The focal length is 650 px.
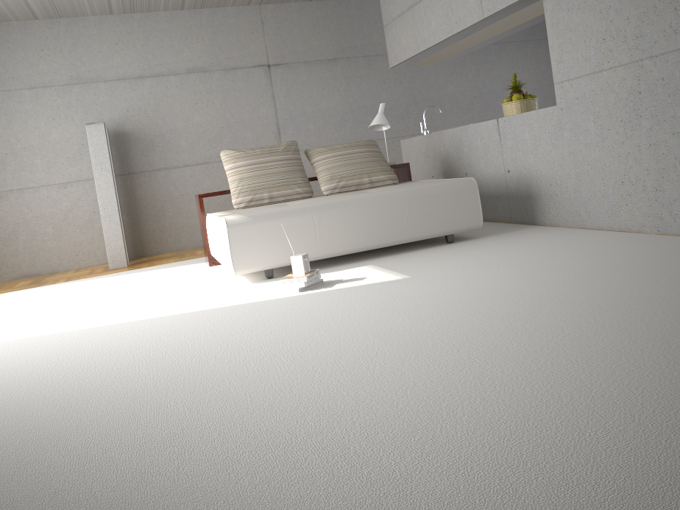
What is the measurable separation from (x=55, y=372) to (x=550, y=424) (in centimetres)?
240

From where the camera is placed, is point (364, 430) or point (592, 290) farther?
point (592, 290)

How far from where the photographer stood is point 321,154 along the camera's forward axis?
653 cm

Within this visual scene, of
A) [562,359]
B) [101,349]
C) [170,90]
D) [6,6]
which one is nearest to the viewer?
[562,359]

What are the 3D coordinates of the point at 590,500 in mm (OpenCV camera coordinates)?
(526, 513, 1405)

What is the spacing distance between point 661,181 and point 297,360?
2.93 meters

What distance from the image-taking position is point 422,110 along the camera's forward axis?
31.1 feet

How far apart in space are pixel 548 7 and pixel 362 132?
4448 mm

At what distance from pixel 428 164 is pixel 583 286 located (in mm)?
4679

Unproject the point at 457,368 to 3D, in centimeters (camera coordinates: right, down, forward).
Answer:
(42, 40, 236)

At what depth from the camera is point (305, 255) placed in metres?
4.42

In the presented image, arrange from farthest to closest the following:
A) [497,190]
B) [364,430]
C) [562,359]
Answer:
[497,190] → [562,359] → [364,430]

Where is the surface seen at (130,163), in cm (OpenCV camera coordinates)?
(-271, -118, 840)

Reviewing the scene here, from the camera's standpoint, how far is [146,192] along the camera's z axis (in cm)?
850

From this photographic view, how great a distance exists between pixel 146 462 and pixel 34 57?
7.46m

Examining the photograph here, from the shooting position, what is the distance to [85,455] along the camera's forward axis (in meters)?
2.10

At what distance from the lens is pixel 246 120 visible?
28.8 ft

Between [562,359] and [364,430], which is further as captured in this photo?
[562,359]

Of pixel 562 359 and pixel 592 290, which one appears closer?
pixel 562 359

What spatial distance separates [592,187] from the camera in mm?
4970

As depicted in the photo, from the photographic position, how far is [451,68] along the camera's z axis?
31.4 feet

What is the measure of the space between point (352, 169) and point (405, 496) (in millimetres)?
5030

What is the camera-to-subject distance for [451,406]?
6.63ft
